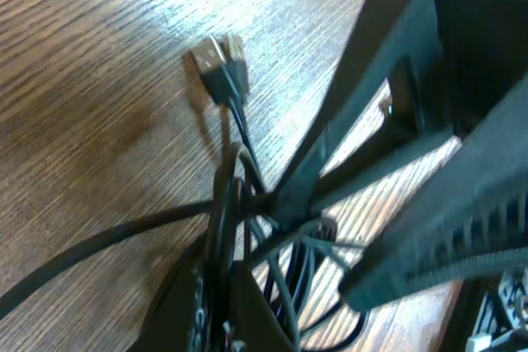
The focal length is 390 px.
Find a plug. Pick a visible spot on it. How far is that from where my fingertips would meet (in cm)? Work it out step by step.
Where the fingertips would meet: at (215, 279), depth ≈ 9.5 cm
Plug: at (220, 58), depth ≈ 17.3 cm
Ahead = object depth - fingertip depth = 17.3 - 9.5 = 7.8 cm
Right of the fingertips ≈ 0.1 cm
Down from the fingertips ≈ -7.1 cm
Total distance = √(ahead² + right² + down²) = √(7.8² + 0.1² + (-7.1)²) = 10.5 cm
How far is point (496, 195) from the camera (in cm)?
8.4
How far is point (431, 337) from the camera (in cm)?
31.7
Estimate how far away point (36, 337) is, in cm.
13.3
